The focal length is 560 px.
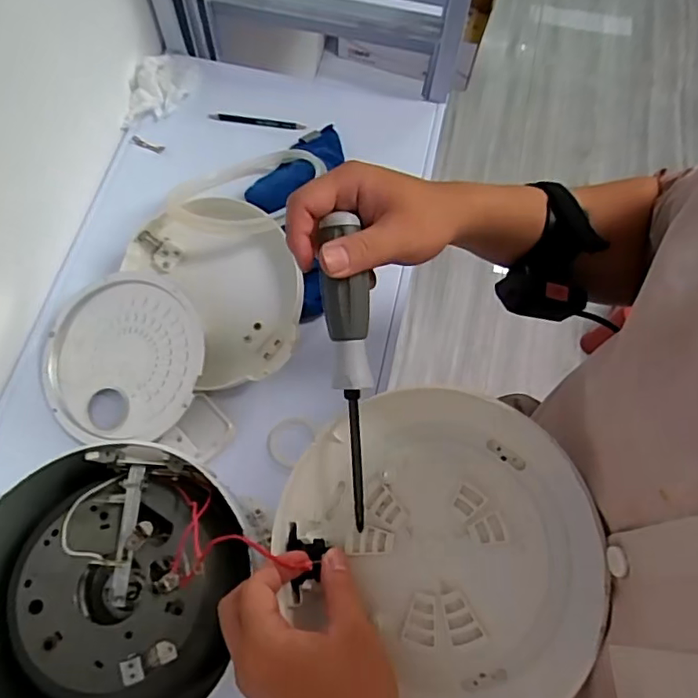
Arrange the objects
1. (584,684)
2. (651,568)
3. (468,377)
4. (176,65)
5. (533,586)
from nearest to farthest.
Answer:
(651,568)
(584,684)
(533,586)
(176,65)
(468,377)

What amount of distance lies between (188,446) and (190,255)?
0.21m

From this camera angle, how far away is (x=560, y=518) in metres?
0.33

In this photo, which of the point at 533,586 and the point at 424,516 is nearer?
the point at 533,586

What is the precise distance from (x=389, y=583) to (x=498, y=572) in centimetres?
7.1

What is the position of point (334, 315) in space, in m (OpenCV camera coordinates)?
(-0.009, -0.022, 0.365)

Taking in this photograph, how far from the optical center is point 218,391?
0.60m

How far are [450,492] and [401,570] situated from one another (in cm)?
6.0

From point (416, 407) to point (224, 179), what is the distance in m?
0.48

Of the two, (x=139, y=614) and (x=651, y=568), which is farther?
(x=139, y=614)

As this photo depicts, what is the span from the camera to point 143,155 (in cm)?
76.1

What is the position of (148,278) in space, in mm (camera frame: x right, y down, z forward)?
(-219, -78, 614)

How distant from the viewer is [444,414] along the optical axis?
1.233 ft

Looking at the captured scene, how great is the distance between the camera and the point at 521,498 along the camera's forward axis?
0.35 metres

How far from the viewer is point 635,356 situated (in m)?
0.29

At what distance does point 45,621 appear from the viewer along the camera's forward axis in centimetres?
40.3

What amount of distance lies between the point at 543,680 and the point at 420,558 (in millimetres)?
94

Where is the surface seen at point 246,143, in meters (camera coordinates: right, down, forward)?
(-0.142, -0.286, 0.780)

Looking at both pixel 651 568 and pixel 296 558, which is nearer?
pixel 651 568

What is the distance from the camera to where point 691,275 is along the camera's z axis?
28.2cm

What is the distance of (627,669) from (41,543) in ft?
1.30

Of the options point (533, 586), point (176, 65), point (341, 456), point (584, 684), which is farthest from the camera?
point (176, 65)

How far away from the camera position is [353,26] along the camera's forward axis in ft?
2.40
